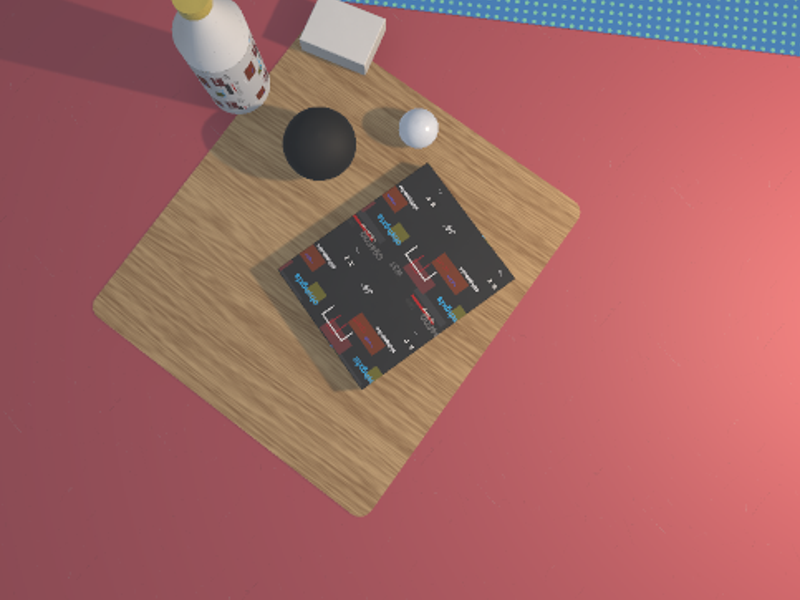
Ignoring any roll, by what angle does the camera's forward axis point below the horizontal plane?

86 deg.

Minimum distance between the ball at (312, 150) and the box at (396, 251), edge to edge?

0.04 m.

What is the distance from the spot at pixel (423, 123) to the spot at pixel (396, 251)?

0.13 m.

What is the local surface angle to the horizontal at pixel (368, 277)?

0 deg.

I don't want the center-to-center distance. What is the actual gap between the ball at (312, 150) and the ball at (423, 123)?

0.05 m.

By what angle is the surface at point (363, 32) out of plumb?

90 deg.

